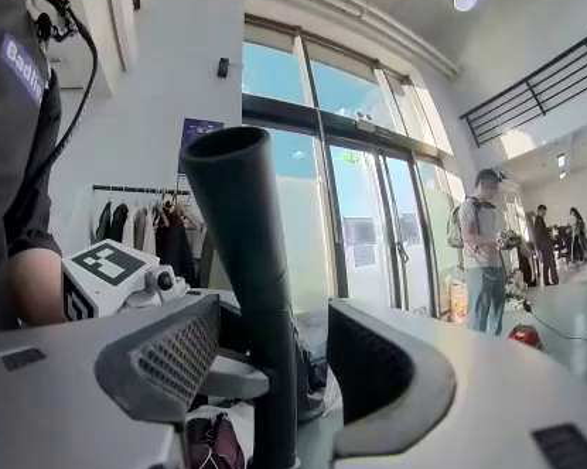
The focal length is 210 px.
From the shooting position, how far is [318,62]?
261.6 centimetres

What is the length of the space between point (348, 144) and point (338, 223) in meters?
1.037

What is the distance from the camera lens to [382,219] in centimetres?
251.3

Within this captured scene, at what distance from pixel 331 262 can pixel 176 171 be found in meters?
1.616

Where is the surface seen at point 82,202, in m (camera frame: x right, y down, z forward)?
(-1.113, -0.125, 0.818)

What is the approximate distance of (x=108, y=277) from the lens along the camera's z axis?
0.456ft

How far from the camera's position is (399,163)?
2.861 metres

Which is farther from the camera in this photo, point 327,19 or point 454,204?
point 454,204

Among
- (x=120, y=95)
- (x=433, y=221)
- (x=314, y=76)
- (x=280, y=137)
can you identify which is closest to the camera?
(x=120, y=95)

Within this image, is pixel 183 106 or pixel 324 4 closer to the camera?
pixel 183 106

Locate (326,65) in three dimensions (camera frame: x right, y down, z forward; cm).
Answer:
(56.7, -258.1, 267.8)

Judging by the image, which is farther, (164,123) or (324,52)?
(324,52)

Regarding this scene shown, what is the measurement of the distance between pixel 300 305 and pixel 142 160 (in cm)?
177.2

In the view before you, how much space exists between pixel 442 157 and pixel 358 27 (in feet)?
9.047

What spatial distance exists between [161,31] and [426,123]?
4472 millimetres

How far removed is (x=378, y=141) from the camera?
2.669 metres

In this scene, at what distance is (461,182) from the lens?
3.111m

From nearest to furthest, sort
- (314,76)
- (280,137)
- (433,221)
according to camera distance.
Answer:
(280,137) → (314,76) → (433,221)

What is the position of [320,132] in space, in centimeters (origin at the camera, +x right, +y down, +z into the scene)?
(32.0, -114.2, 221.9)

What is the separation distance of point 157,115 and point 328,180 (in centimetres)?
171.5

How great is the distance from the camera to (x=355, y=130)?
2.469 metres

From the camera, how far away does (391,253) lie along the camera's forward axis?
8.142 ft

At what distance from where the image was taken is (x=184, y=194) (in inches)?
43.89
